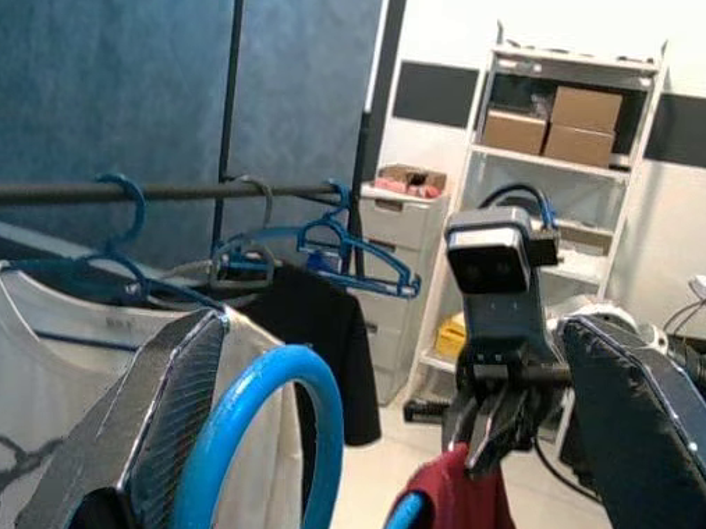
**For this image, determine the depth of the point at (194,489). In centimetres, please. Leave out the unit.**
7.5

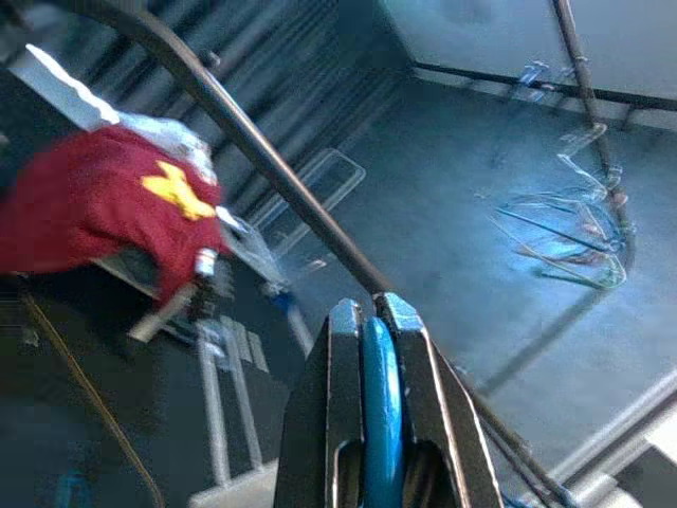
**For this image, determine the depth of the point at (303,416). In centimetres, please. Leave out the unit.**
7.2

